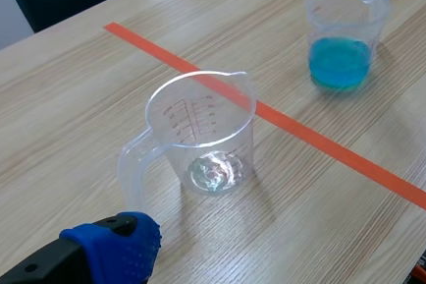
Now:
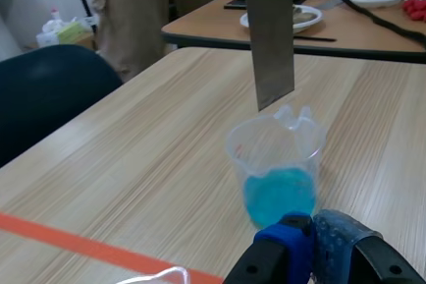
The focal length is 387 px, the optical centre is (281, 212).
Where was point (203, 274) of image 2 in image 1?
[262, 103]
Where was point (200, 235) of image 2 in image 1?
[267, 77]
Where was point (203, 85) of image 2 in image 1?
out of view
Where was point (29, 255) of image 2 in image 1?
[139, 60]
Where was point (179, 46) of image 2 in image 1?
out of view
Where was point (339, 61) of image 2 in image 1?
out of view
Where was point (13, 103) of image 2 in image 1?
out of view
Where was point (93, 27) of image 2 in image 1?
out of view
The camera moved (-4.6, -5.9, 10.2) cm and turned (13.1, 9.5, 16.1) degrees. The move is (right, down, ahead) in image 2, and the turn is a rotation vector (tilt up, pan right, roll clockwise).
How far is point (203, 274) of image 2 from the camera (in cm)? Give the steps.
In image 1: (262, 103)
Lens distortion: small
With the camera's turn undone = (262, 103) rotated by (-13.1, -9.5, -16.1) degrees = (182, 210)
Parallax in y = 210 − 274 = -64 px
Pixels from centre = 210 − 212 = -2 px
Depth = (focal length × move down − pixels from centre × move ahead) / parallax = (387 × (-5.9) − (-2) × 10.2) / (-64) = (-2283.3 − (-20.4)) / (-64) = -2262.9 / (-64) = 35.4 cm
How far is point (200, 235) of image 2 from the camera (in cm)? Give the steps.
In image 1: (267, 77)
Lens distortion: small
With the camera's turn undone = (267, 77) rotated by (-13.1, -9.5, -16.1) degrees = (180, 185)
Parallax in y = 185 − 235 = -50 px
Pixels from centre = 185 − 212 = -27 px
Depth = (focal length × move down − pixels from centre × move ahead) / parallax = (387 × (-5.9) − (-27) × 10.2) / (-50) = (-2283.3 − (-275.4)) / (-50) = -2007.9 / (-50) = 40.2 cm
